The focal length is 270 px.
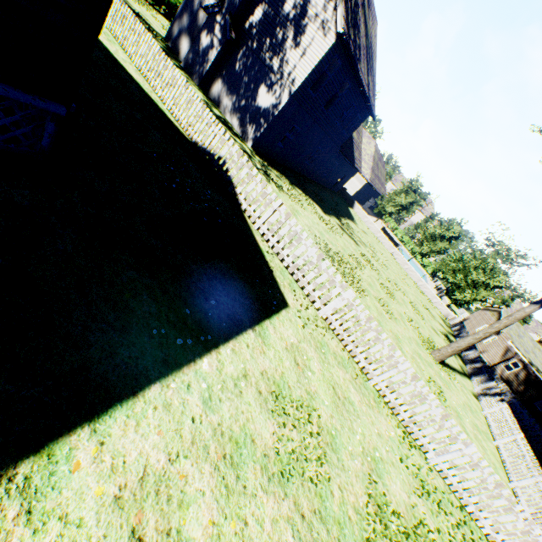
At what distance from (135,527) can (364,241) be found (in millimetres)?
24489

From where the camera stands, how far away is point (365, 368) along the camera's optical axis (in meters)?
7.97

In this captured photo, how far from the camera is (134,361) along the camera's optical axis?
3623mm

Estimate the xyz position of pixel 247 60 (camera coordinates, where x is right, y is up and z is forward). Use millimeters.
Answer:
(-1327, 11994, 15445)

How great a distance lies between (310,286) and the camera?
8461 millimetres

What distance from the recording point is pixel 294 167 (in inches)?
845

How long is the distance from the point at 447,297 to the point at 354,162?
43.1 meters

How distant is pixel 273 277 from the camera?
7.89 m

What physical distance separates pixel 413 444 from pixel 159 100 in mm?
14362

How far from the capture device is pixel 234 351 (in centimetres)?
500

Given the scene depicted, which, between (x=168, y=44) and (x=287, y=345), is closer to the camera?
(x=287, y=345)

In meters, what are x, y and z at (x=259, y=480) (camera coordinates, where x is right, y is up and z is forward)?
(-0.16, -2.94, 3.80)

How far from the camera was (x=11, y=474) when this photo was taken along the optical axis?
231cm

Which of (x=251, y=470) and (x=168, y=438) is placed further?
(x=251, y=470)

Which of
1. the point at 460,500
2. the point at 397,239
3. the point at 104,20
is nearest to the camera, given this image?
the point at 104,20

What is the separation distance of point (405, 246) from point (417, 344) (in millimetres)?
52058

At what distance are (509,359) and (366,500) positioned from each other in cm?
3423

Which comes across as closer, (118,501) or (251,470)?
(118,501)

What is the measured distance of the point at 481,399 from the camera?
16.3m

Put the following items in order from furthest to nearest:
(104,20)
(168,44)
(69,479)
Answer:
(168,44), (104,20), (69,479)

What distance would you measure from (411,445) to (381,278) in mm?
13426

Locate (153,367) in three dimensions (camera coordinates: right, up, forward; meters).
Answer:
(-1.63, -1.33, 3.76)

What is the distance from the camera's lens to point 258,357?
535 cm
